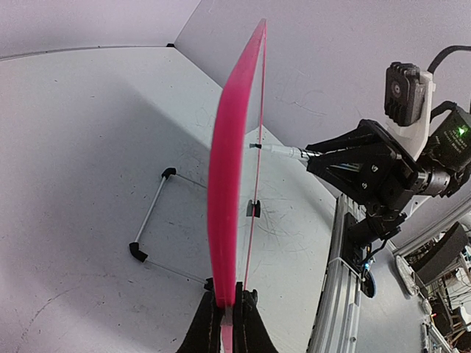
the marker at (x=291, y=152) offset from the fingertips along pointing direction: 14 cm
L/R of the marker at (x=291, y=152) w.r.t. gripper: right
